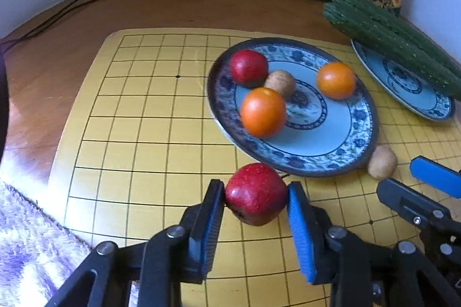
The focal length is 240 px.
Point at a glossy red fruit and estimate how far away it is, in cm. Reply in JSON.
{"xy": [255, 192], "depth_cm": 10.4}
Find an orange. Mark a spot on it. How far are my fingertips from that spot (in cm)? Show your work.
Where the fingertips would meet: at (252, 187), depth: about 13.1 cm
Orange: at (264, 109), depth: about 14.8 cm
Forward = object depth - fingertip depth = 14.8 - 13.1 = 1.7 cm
Right of the fingertips: about 0.7 cm
Down from the fingertips: about -4.5 cm
Total distance = sqrt(forward^2 + right^2 + down^2) = sqrt(1.7^2 + 0.7^2 + (-4.5)^2) = 4.9 cm
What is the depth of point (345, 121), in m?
0.194
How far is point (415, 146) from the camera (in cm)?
20.2
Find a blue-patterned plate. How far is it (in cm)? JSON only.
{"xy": [326, 136], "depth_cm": 18.2}
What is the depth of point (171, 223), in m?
0.128
